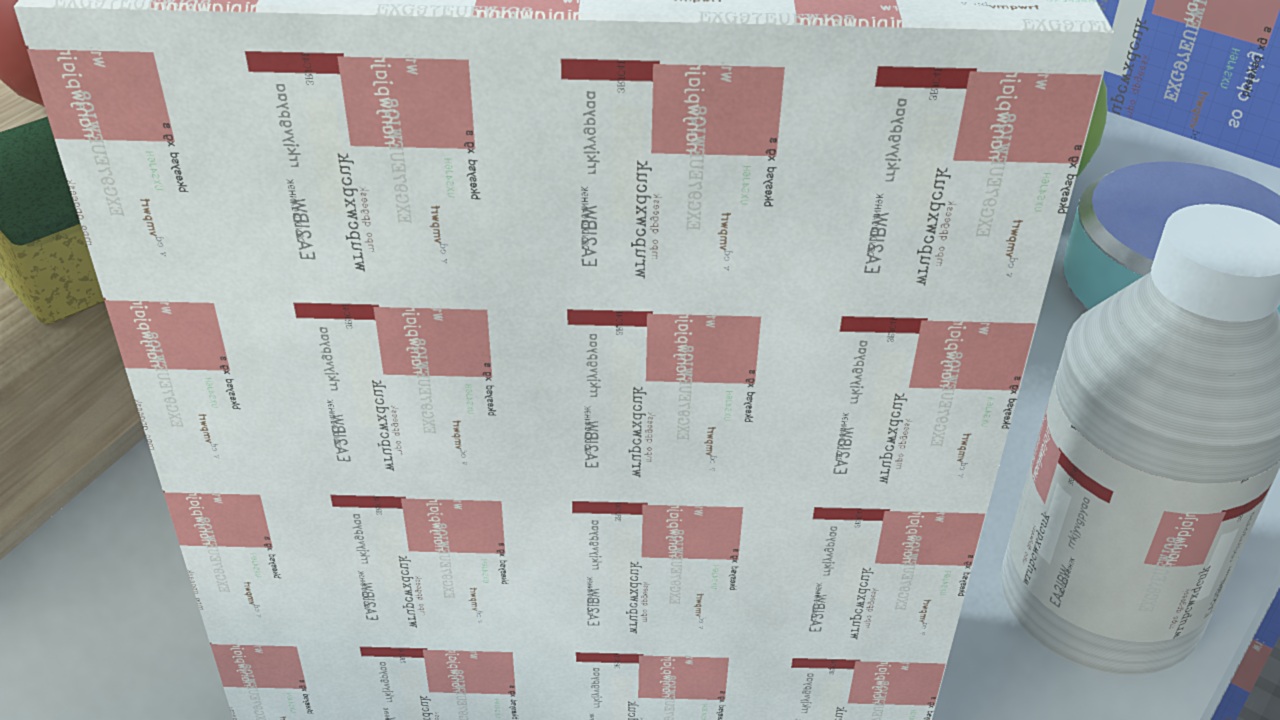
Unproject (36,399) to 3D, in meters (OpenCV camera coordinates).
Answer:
(-0.201, 0.013, 0.441)

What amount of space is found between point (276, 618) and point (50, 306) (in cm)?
21.9

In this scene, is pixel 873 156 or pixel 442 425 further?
pixel 442 425

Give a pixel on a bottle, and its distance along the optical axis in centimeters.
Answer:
(1154, 451), 32.0 centimeters

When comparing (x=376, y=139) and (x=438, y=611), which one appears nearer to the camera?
(x=376, y=139)

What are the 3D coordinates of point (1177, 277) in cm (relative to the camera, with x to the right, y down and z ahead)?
(12.6, -1.9, 31.0)

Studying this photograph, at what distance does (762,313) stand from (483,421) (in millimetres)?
60

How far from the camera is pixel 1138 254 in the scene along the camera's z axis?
469 mm

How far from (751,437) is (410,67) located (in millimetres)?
100

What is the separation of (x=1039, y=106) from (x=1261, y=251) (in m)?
0.12

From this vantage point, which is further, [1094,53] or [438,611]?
[438,611]

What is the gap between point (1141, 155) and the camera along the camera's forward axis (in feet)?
1.93

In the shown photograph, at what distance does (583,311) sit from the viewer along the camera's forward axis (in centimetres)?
24.4

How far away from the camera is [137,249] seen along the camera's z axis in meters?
0.24

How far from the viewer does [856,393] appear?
25.5cm

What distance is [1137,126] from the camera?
1.994ft

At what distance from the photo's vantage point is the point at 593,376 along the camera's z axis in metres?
0.25

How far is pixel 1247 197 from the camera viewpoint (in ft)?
1.63
